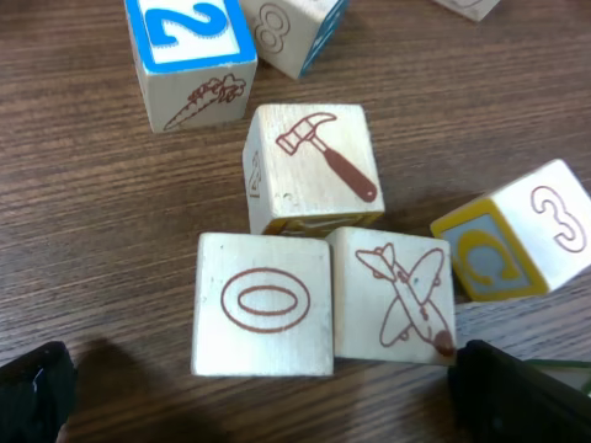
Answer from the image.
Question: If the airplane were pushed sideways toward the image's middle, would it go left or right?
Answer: left

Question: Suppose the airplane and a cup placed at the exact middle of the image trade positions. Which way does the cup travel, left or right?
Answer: right

